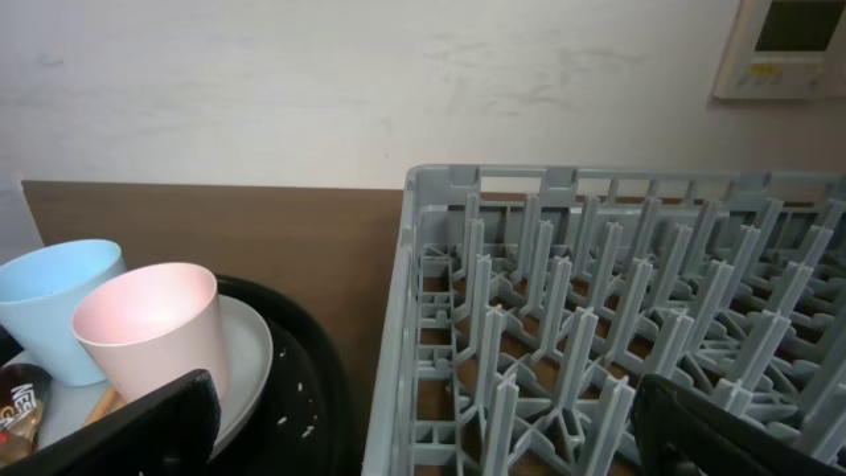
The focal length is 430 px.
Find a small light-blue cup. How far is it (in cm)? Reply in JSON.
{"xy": [54, 275], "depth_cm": 30.5}
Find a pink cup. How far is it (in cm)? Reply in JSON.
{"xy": [146, 325], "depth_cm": 28.2}
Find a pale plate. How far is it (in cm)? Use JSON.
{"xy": [247, 337], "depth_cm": 33.8}
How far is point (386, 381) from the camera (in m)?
0.18
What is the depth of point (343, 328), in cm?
37.0
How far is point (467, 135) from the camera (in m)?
0.59
